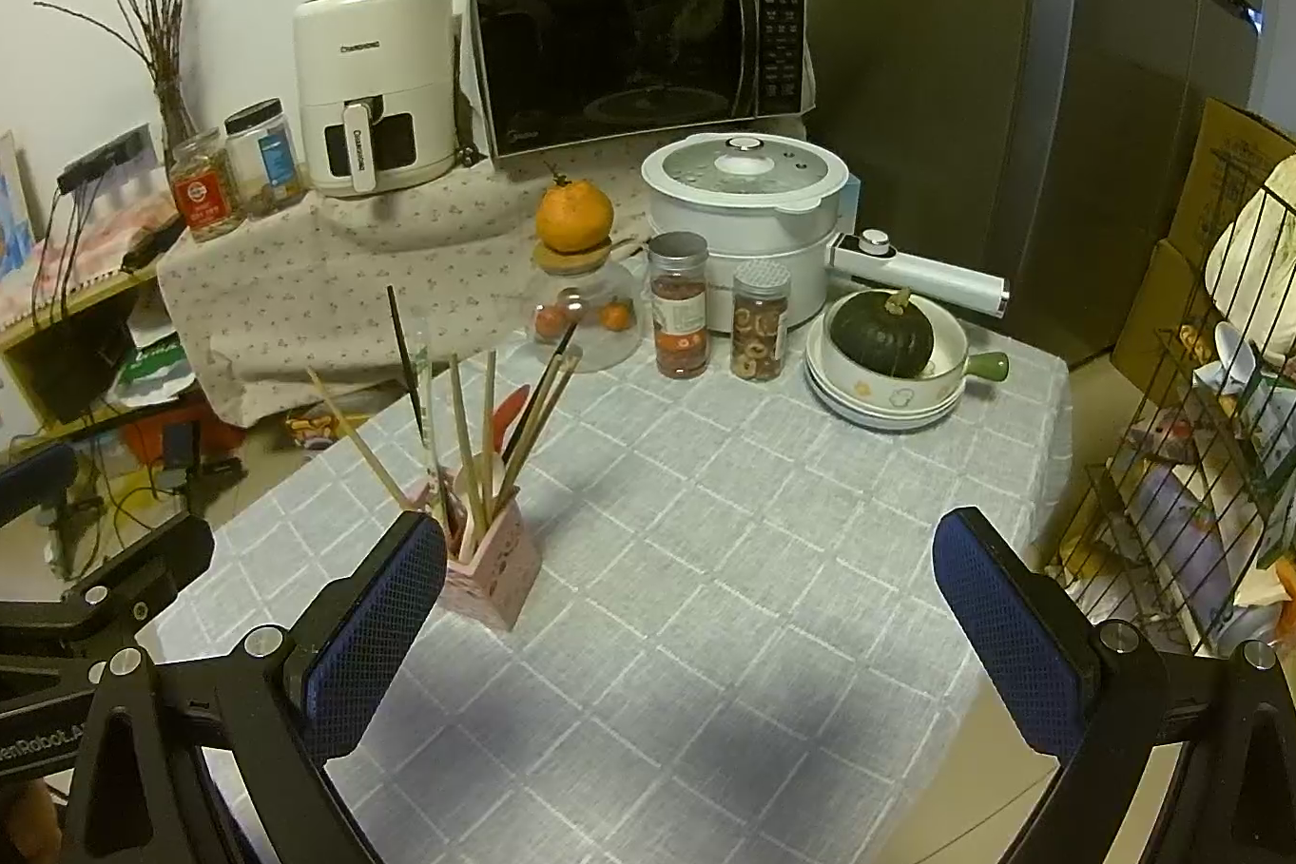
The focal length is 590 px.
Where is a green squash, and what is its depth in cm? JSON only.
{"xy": [876, 328], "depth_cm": 52.5}
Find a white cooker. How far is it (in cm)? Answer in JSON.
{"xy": [760, 195], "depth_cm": 57.6}
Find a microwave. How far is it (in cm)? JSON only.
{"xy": [617, 41], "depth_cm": 66.2}
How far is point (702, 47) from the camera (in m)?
0.703
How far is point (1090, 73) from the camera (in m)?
0.556
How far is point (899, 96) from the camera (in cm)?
84.3
